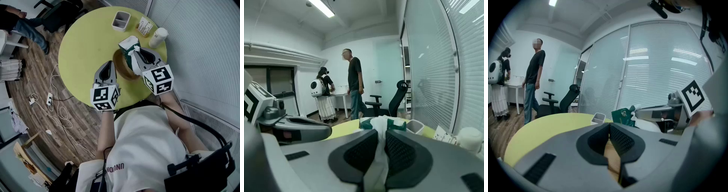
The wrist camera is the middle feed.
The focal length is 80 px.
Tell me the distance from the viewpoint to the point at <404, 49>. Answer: 6.3 ft.
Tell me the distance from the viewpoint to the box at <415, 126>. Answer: 1.1 ft.
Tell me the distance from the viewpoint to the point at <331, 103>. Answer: 6.9 ft.
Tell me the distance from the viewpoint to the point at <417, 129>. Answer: 1.1 ft.
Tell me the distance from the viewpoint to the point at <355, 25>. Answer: 7.5 ft.
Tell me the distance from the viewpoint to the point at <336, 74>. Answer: 9.0 ft.
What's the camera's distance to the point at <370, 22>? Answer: Roughly 6.8 ft from the viewpoint.
